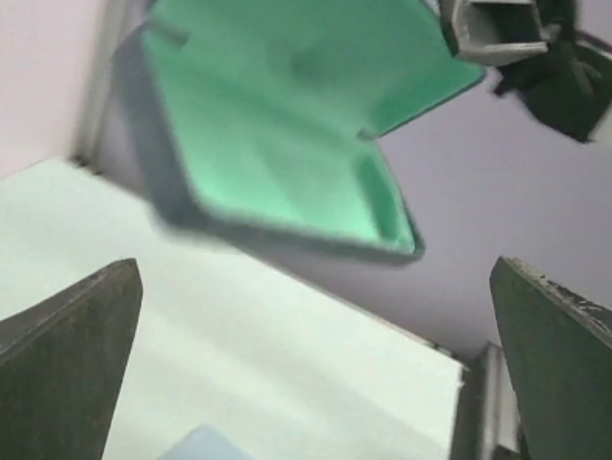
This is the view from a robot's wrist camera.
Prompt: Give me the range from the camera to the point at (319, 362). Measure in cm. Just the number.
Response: 78.5

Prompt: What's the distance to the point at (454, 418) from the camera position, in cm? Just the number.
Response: 78.9

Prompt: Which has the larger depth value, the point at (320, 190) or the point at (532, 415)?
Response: point at (320, 190)

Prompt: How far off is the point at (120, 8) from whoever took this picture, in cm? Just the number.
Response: 89.5

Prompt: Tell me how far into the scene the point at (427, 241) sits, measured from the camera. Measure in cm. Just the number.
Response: 90.9

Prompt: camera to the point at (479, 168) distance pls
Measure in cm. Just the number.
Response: 84.2

